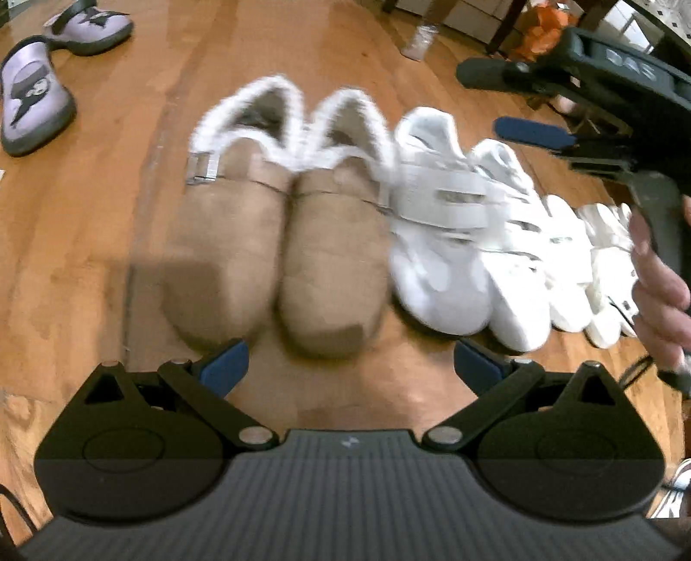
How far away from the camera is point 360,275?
0.231 meters

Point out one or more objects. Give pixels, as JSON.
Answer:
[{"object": "purple slippers", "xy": [35, 108]}]

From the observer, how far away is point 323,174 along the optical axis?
23.3 cm

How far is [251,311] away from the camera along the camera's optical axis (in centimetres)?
20.3

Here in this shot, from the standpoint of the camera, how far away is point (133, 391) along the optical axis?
0.220 feet

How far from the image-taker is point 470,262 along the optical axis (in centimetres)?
26.6

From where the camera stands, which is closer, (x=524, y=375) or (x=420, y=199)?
(x=524, y=375)

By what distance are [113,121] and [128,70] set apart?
0.455 ft

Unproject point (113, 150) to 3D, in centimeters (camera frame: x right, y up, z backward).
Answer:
(-26.8, 13.9, -27.3)

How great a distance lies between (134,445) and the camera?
49mm

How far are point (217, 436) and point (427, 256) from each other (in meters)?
0.230

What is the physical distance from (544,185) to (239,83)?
568 millimetres

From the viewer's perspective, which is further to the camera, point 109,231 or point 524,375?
point 109,231

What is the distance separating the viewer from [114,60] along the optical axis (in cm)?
33.4

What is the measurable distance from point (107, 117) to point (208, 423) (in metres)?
0.426

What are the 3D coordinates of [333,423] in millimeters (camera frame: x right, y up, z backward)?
(-13, -122, -240)

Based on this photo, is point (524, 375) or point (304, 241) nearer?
point (524, 375)

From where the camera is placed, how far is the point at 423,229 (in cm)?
27.4
